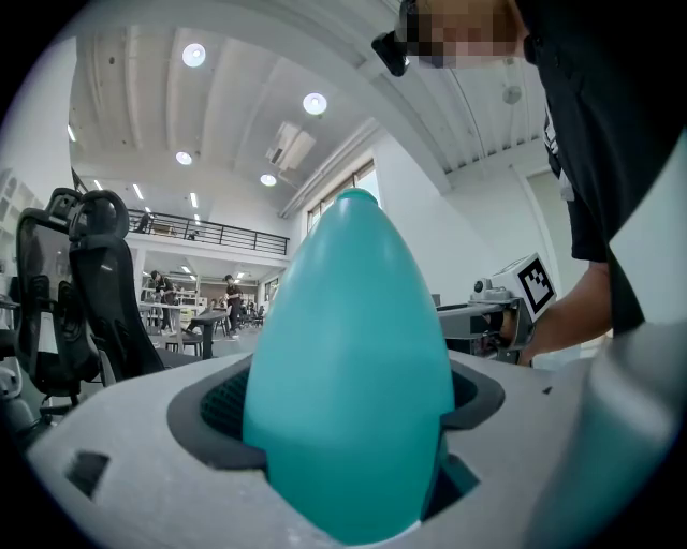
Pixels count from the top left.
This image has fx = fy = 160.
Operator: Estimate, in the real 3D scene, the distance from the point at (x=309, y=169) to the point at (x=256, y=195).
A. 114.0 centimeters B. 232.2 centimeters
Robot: B. 232.2 centimeters
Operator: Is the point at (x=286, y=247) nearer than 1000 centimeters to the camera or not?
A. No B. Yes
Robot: B. Yes
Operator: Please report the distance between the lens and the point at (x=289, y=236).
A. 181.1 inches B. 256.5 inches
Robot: B. 256.5 inches
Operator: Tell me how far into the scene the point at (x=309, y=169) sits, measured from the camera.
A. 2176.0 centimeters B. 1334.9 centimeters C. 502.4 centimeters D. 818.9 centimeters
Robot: C. 502.4 centimeters
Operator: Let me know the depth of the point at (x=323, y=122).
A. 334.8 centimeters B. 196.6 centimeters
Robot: A. 334.8 centimeters
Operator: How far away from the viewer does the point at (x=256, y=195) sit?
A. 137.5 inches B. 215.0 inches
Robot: B. 215.0 inches
